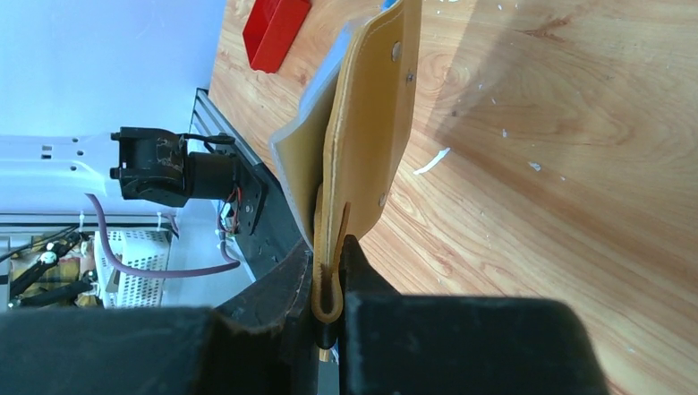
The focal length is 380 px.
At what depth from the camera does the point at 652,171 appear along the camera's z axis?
0.521 feet

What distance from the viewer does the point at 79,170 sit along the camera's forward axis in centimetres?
40.5

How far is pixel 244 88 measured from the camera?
54.7 cm

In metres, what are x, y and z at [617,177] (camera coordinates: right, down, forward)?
(0.119, -0.009, 0.168)

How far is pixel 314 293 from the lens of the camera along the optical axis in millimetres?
93

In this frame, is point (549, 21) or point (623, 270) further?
point (549, 21)

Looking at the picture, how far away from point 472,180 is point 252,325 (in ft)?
0.684

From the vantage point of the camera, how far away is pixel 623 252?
16.6 cm

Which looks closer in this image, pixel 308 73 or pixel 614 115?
pixel 614 115

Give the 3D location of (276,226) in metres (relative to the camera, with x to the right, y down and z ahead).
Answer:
(-0.082, 0.032, 0.436)

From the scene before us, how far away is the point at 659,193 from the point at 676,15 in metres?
0.072

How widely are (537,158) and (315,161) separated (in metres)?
0.143

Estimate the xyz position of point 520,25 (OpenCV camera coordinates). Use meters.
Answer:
(0.094, -0.094, 0.208)

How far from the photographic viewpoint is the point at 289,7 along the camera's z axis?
1.289 ft

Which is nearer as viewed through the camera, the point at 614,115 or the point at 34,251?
the point at 614,115

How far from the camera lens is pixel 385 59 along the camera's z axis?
12.2 centimetres

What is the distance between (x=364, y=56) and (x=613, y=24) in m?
0.136

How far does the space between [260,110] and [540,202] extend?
384 millimetres

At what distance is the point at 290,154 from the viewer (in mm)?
95

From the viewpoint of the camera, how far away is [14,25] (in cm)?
56.5

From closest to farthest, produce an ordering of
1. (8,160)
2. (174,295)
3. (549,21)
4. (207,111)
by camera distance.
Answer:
(549,21), (8,160), (207,111), (174,295)

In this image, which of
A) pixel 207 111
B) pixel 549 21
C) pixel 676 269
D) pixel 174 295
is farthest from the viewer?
pixel 174 295

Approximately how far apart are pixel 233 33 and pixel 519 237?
0.555m
